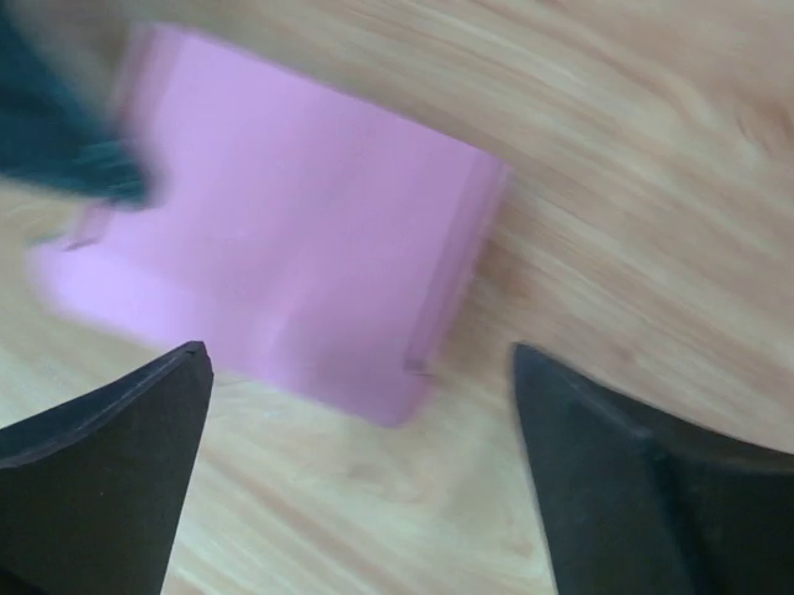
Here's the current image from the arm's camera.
- The pink paper box at <298, 253>: still ahead of the fingertips after they advance 0.02 meters in the direction they face? Answer in JSON.
- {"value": true}
- Should the TCP slide left or right to align with the pink paper box at <298, 253>? Answer in JSON.
- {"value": "left"}
